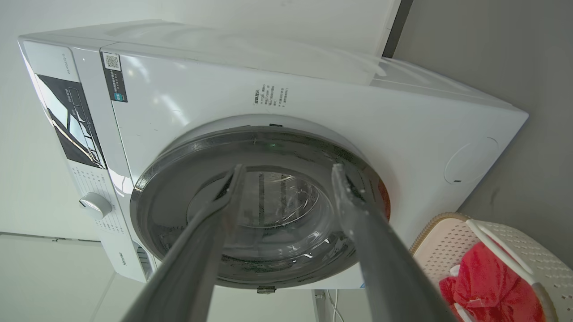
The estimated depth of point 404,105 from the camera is 36.5 cm.
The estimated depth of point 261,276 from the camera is 56.7 cm.
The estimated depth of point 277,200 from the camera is 52.9 cm.
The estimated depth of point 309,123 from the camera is 35.9 cm.
